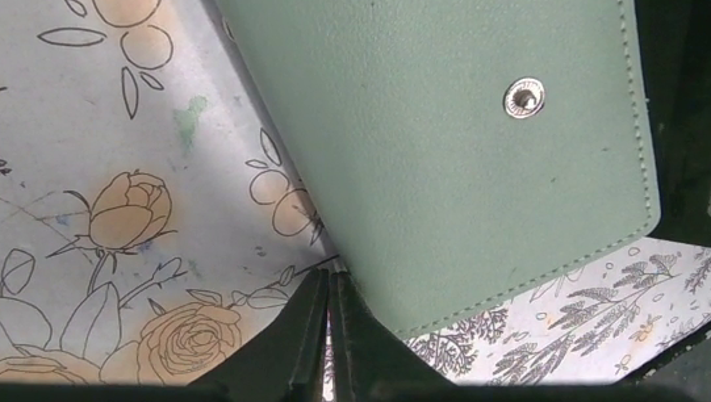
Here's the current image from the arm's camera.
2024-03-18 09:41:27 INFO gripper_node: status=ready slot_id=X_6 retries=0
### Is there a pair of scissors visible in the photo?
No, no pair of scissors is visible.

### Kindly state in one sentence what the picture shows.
The picture shows a pale green, stitched item with a metal snap resting on a floral-patterned surface, with dark gripper fingers at the lower edge.

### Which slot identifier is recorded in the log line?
The recorded slot identifier is X_6.

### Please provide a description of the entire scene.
A pale green, leather-like item with stitched edges and a metal snap fastener lies on a surface printed with flowers and leaves. Some of the printed flowers are tinted a soft orange, and the dark tips of a gripper are visible at the bottom of the view.

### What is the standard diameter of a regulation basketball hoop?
18 inches (about 46 centimetres).

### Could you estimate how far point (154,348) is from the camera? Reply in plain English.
Maybe 13.4 centimetres.

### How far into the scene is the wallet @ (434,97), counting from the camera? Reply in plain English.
Its depth is about 11.4 centimetres.

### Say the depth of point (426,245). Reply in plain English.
I'd say 13.2 centimetres.

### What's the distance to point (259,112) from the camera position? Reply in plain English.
Depth: 12.6 centimetres.

